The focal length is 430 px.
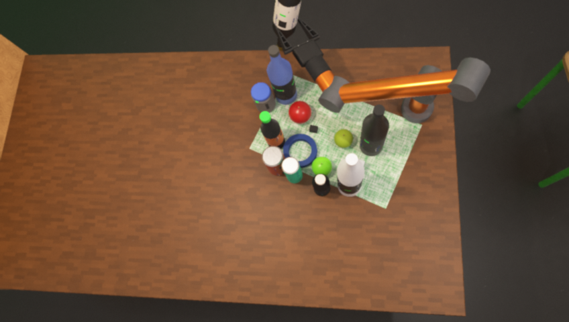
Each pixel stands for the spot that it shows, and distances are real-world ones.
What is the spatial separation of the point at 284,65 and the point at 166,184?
57.0 centimetres

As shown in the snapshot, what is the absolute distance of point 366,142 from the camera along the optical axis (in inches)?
50.28

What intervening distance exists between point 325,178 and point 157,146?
2.021 feet

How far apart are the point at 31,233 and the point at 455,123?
1.81 m

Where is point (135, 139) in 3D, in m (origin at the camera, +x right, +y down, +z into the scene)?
(-0.528, -0.077, 1.515)

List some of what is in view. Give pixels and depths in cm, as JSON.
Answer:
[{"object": "jar", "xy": [263, 97], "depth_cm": 137.0}, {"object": "can", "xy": [292, 170], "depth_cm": 127.1}, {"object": "bottle", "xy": [350, 176], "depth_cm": 115.8}]

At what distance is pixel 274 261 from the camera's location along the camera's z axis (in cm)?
133.9

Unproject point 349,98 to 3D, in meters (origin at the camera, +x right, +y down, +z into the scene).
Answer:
(0.190, -0.184, 1.256)

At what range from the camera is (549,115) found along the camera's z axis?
1.97 m

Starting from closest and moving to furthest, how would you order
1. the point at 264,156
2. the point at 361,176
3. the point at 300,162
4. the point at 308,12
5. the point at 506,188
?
1. the point at 361,176
2. the point at 264,156
3. the point at 300,162
4. the point at 506,188
5. the point at 308,12

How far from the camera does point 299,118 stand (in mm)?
1394

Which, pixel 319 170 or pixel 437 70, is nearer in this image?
pixel 437 70

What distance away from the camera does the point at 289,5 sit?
4.089 feet

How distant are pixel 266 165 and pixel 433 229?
54.5 centimetres

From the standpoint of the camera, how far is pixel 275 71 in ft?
4.18

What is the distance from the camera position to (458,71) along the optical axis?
1091 millimetres

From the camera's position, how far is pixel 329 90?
1.27 m

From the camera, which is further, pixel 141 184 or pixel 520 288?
pixel 520 288
